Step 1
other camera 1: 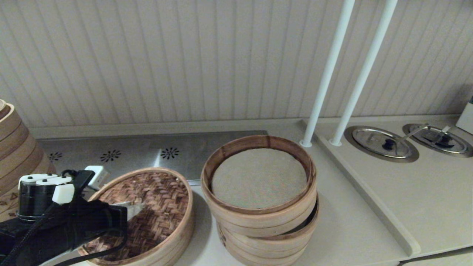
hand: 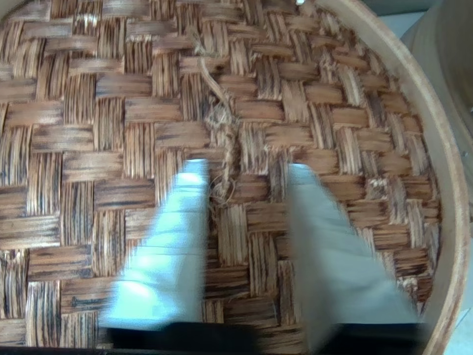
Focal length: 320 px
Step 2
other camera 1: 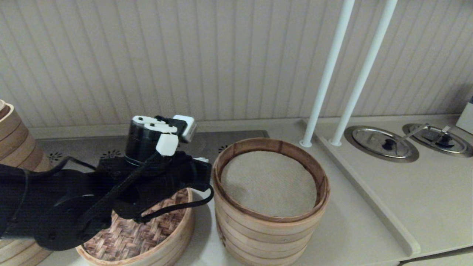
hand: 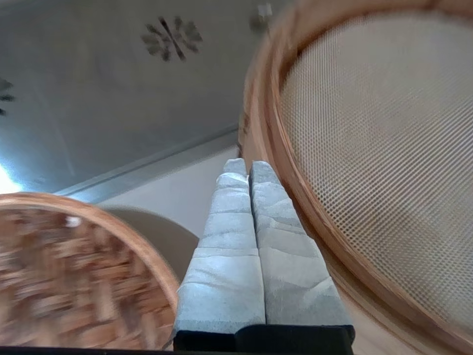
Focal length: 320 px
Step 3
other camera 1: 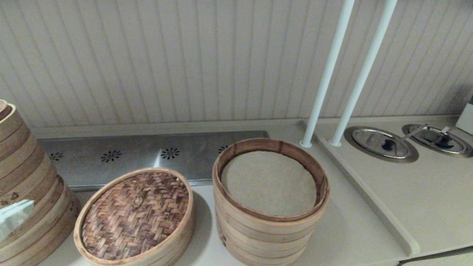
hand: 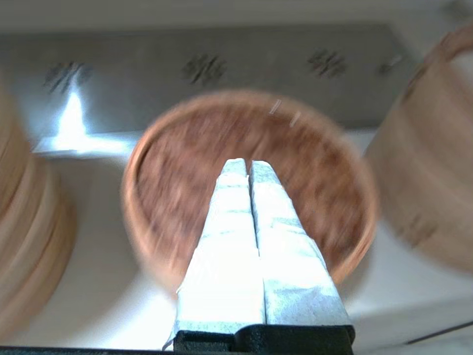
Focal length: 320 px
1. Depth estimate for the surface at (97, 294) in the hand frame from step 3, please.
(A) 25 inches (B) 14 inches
B
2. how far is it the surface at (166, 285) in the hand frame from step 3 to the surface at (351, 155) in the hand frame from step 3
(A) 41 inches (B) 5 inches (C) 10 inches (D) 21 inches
C
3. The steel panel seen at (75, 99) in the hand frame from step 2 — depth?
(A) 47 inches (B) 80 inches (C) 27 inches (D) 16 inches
D
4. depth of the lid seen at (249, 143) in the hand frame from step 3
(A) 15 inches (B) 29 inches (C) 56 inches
A
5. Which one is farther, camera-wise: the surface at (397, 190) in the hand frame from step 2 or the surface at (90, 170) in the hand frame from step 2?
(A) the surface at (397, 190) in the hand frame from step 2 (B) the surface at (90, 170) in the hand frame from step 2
B
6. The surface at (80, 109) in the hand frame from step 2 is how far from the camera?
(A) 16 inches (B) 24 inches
A
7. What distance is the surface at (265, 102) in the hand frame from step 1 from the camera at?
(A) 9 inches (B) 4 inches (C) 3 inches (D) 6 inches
D
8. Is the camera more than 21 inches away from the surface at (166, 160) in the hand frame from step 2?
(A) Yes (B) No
B
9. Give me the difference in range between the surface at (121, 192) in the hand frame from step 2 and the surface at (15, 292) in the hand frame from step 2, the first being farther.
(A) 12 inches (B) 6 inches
B
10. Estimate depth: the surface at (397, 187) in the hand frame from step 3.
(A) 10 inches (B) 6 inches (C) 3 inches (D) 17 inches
D
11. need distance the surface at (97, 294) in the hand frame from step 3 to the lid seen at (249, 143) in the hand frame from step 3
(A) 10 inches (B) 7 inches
A
